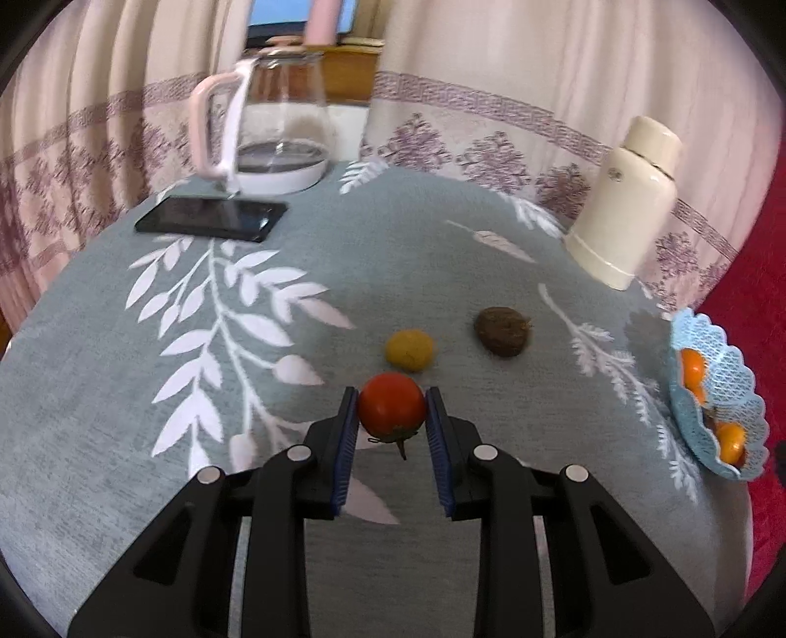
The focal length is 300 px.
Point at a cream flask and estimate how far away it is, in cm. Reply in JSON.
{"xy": [627, 207], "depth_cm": 27.5}
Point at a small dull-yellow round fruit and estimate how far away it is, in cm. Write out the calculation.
Pixel: (409, 349)
Endpoints: (384, 351), (434, 351)
Size in pixels = 434 - 384 = 50 px
Physical size ≈ 2.9 cm
Distance from the camera = focal length × physical size / size in pixels = 300 × 2.9 / 50 = 17.4 cm
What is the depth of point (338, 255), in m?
0.252
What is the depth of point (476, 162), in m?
0.495
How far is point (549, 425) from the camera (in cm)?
16.6
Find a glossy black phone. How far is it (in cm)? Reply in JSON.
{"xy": [211, 219], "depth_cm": 25.2}
